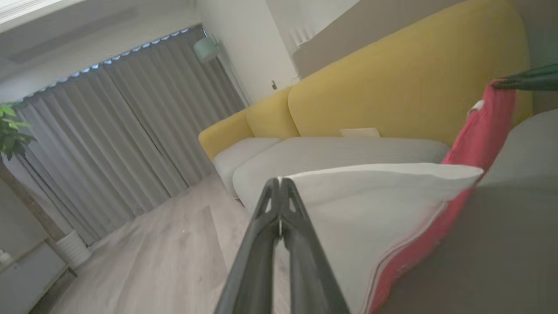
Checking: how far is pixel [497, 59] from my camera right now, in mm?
507 mm.
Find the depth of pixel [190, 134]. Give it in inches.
131.8 in.
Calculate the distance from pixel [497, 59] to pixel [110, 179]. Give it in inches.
154.0 in.
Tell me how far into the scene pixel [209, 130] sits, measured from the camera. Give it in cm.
262.1 cm.
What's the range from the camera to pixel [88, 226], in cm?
295.8 cm.
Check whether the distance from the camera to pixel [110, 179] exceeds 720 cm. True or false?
False.
